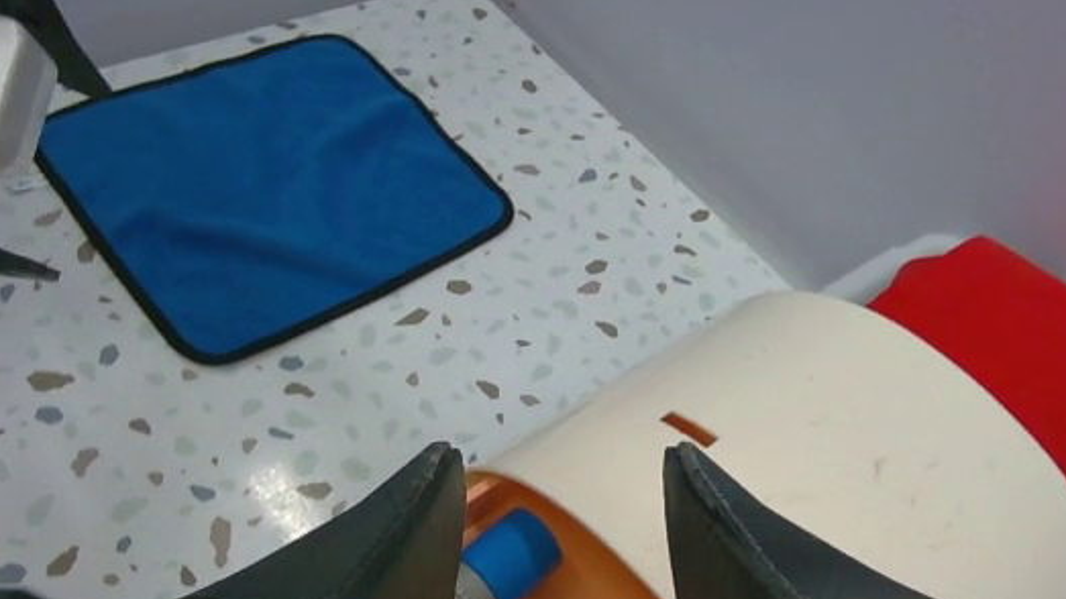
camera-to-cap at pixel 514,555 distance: 28.7 centimeters
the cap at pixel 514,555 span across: 3.0 centimeters
